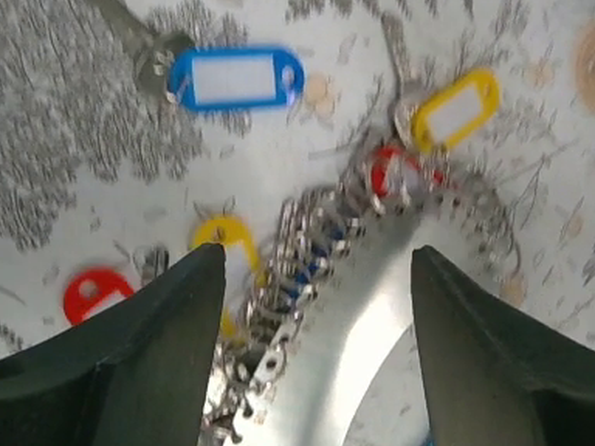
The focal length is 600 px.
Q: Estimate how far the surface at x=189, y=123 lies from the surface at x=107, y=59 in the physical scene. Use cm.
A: 3.3 cm
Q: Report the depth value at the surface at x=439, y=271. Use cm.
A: 12.1 cm
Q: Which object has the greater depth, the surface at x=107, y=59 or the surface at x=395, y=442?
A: The surface at x=395, y=442
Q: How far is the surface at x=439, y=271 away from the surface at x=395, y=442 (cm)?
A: 16.6 cm
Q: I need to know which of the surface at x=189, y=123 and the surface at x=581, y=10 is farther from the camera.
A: The surface at x=581, y=10
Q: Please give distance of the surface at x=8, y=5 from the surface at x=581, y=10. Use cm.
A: 23.6 cm
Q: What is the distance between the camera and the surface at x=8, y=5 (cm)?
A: 18.2 cm
